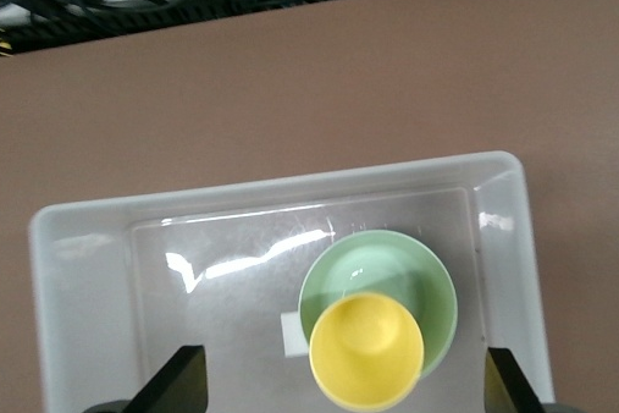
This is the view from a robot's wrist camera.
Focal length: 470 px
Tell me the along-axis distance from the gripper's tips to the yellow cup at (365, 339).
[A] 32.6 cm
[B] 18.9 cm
B
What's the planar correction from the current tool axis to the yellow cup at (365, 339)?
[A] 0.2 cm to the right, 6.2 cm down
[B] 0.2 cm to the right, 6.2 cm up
A
